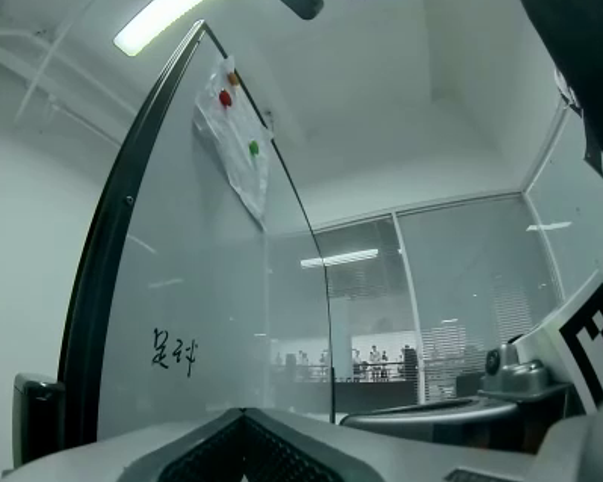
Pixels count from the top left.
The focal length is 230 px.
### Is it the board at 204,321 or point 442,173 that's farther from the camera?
point 442,173

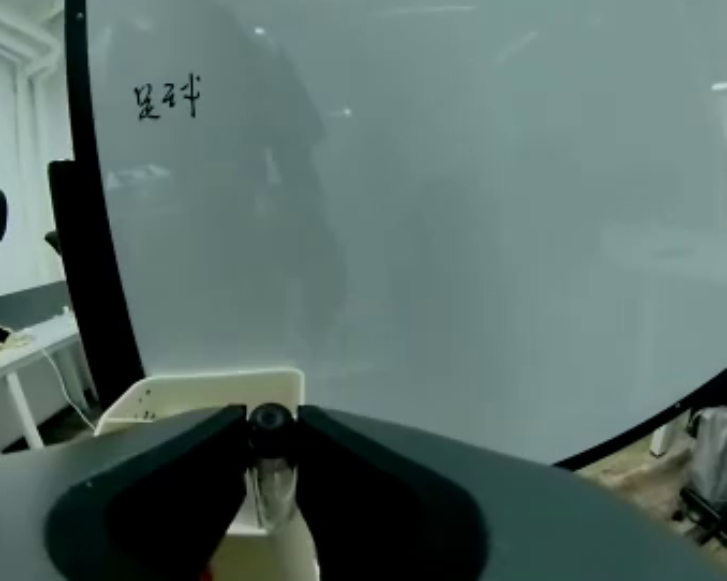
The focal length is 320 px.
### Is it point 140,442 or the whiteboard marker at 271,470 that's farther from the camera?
whiteboard marker at 271,470

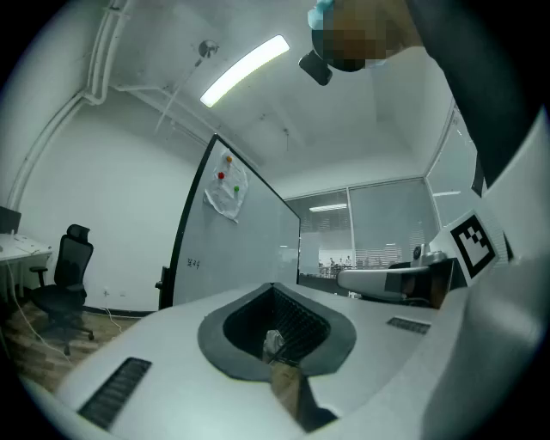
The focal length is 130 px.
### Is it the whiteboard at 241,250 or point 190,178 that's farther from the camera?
point 190,178

